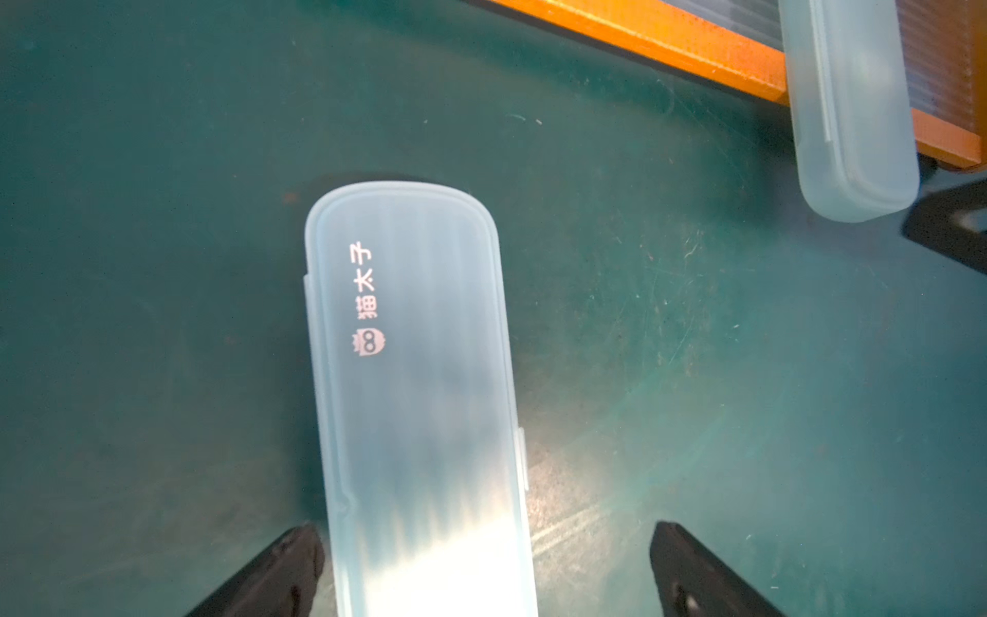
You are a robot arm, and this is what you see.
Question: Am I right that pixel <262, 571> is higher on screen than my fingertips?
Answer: no

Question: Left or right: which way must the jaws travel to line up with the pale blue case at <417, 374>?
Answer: left

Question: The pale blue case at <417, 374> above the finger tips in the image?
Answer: yes

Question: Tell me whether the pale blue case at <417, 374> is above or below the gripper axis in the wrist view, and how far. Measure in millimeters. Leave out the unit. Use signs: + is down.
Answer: -13

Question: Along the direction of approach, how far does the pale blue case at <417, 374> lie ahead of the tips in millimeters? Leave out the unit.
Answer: 48

